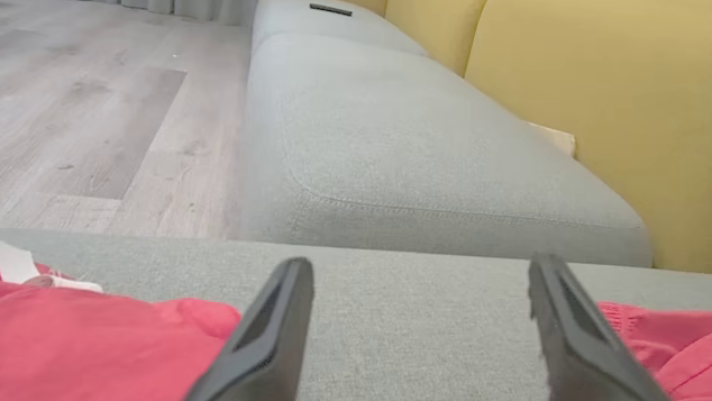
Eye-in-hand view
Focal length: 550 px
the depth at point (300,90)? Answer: About 98.4 cm from the camera.
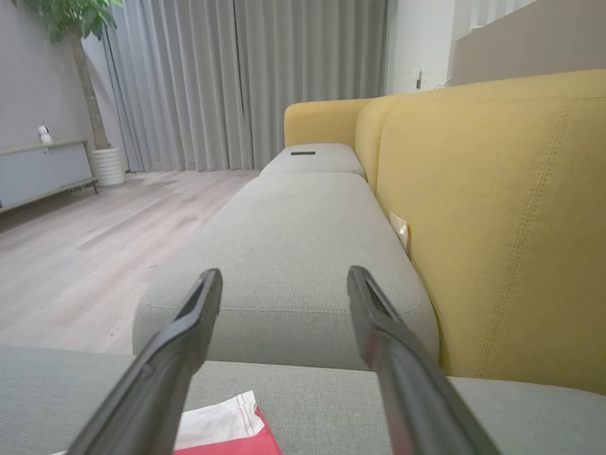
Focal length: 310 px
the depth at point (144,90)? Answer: About 346.1 cm from the camera.
